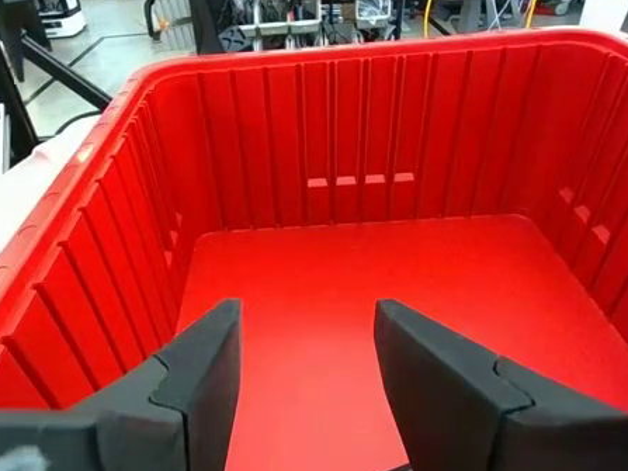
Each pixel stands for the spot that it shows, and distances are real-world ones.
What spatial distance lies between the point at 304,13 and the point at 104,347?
6.732 feet

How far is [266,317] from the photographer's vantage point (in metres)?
0.426

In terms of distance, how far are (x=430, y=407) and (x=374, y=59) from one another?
0.396 metres

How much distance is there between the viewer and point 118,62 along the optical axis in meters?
3.410

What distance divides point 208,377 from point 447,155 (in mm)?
460

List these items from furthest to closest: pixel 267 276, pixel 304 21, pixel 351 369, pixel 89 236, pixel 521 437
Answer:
pixel 304 21 > pixel 267 276 > pixel 351 369 > pixel 89 236 > pixel 521 437

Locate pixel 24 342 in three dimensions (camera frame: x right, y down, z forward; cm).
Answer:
(-12.3, 4.6, 17.9)

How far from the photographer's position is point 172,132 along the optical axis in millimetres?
430

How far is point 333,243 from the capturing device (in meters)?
0.504

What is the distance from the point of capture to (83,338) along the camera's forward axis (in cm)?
23.0

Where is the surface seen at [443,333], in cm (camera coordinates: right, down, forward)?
(2.4, 1.8, 8.8)

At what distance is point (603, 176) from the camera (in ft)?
1.357

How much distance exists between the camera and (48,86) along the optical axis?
331.7 cm

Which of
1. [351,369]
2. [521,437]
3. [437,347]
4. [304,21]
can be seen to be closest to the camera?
[521,437]

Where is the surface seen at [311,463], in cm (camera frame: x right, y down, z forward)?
(-0.3, 16.1, 32.1)

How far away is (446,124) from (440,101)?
0.025 metres

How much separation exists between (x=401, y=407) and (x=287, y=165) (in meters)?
0.407

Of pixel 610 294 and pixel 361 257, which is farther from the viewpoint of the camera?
pixel 361 257

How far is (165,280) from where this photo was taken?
0.390 m

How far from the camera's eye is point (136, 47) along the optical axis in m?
3.717

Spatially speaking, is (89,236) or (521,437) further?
(89,236)

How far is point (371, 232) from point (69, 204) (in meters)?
0.341

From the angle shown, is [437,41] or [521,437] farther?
[437,41]
